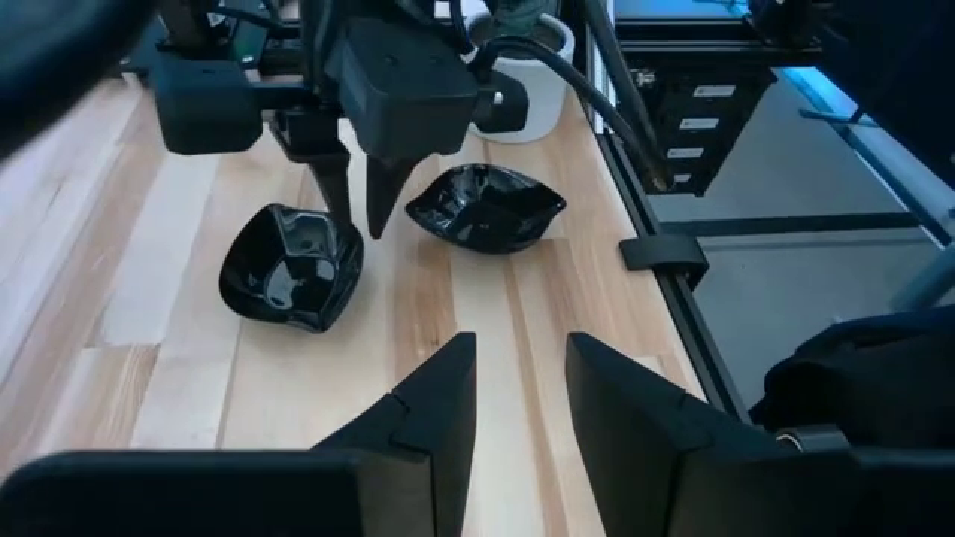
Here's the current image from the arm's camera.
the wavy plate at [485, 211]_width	3.5 in
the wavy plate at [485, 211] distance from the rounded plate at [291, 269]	5.3 in
